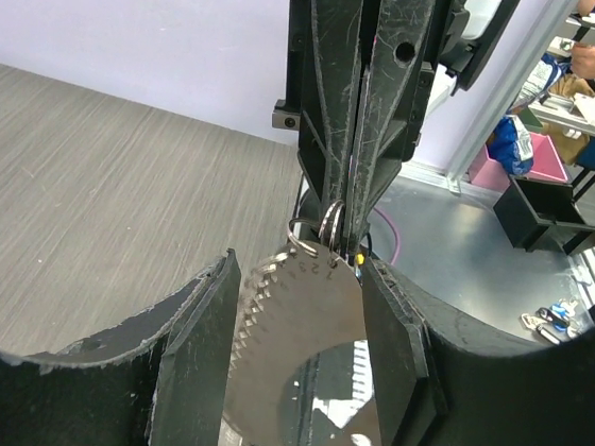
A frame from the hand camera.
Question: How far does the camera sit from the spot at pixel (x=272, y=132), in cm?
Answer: 80.8

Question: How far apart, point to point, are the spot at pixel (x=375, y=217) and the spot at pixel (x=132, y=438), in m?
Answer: 0.661

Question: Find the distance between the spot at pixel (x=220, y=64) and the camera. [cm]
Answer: 73.3

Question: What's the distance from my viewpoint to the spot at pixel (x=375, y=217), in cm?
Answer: 70.5

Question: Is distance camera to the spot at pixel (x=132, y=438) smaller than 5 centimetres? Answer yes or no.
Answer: No.

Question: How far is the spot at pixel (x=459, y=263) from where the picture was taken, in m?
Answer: 0.673

